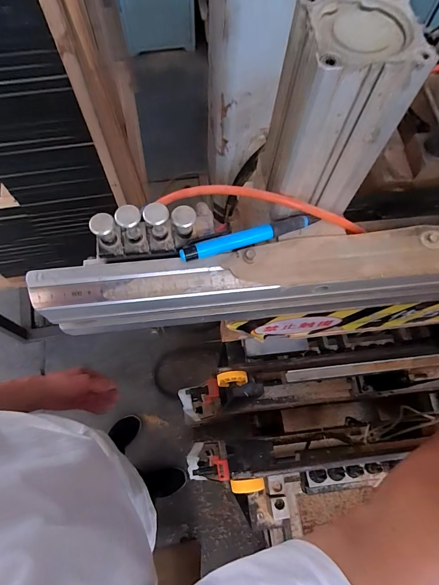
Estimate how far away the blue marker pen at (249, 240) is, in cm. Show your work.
Opposite edges: (179, 256), (316, 219)
Real size across the line of sight ≈ 11.7 cm
Apparent size = √((316 − 179)² + (256 − 219)²) = 142 px
Focal length ≈ 320 px
Depth = focal length × real size / apparent size = 320 × 11.7 / 142 = 26.4 cm
